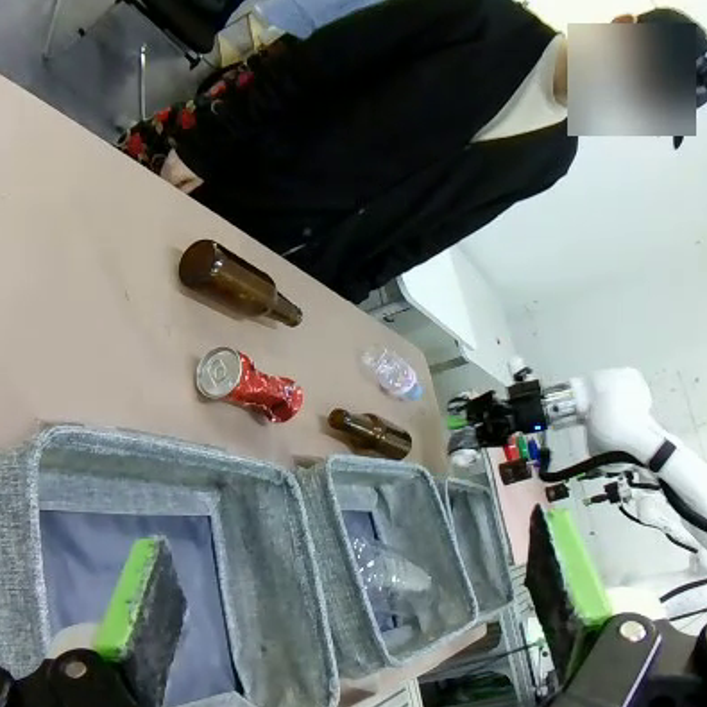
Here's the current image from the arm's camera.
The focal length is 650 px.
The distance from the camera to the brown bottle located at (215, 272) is 64cm.
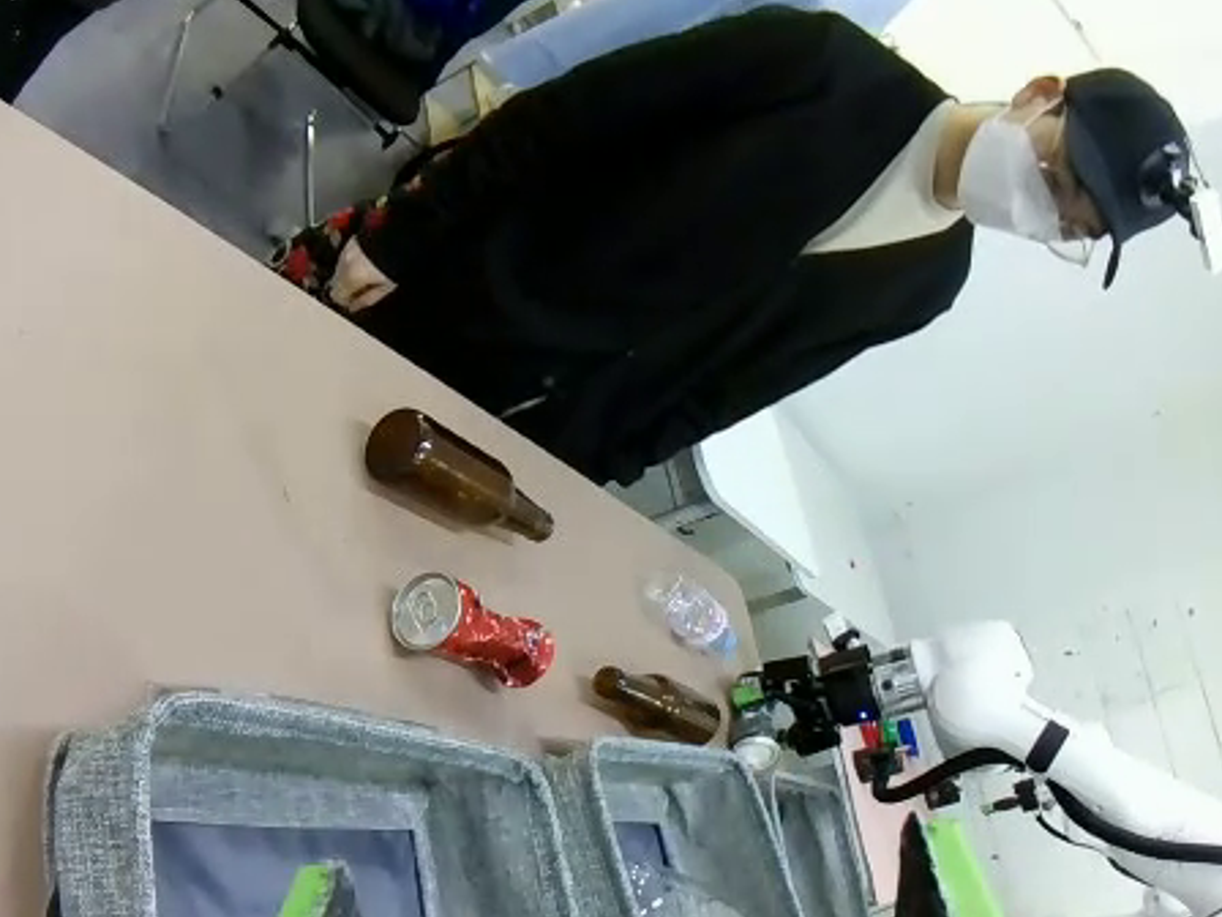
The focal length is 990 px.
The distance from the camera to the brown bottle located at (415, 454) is 64cm.
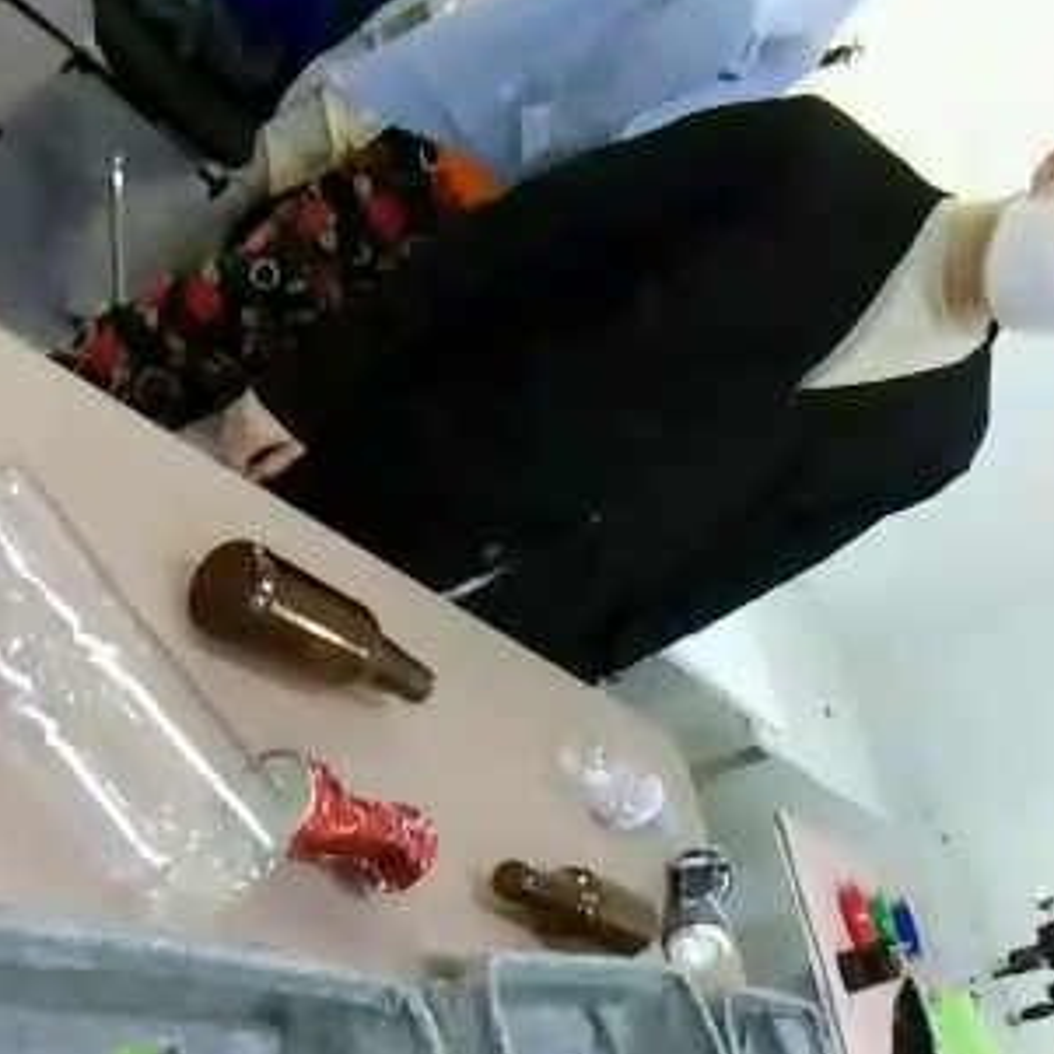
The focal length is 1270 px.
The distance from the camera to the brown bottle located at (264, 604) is 65cm.
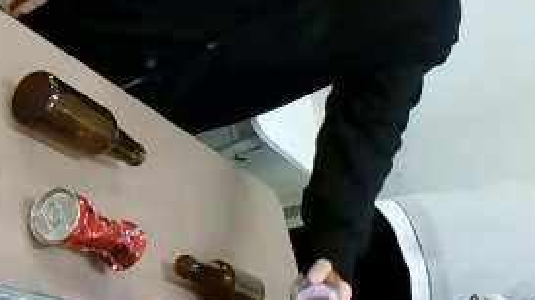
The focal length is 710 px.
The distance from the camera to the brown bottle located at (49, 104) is 64cm.
